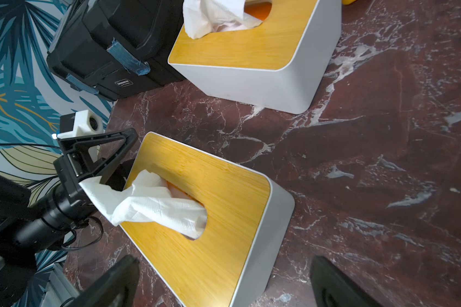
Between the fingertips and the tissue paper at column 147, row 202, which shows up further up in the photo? the tissue paper at column 147, row 202
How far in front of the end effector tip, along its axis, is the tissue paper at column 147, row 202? 2.7 inches
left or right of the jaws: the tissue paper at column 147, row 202 left
